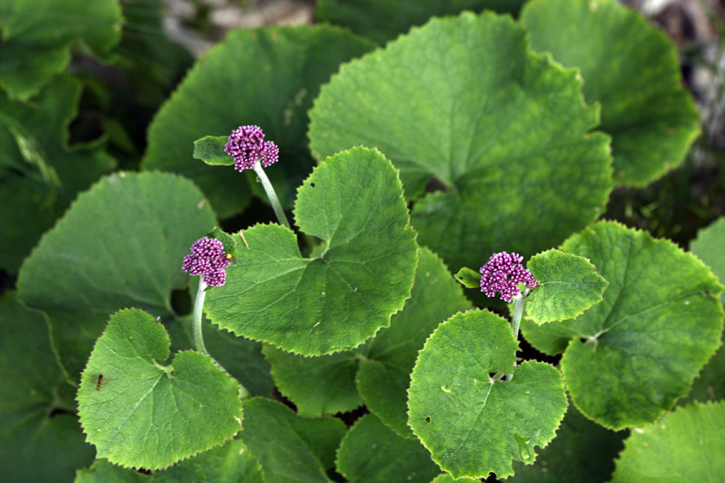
Of the green flower stem near (201, 336) and the overlapping leaf near (474, 136), the more remote from the camera is the overlapping leaf.
The width of the overlapping leaf near (474, 136) is 134 mm.
A straight line from the green flower stem near (201, 336) to the overlapping leaf near (474, 136) would be 194 mm long.
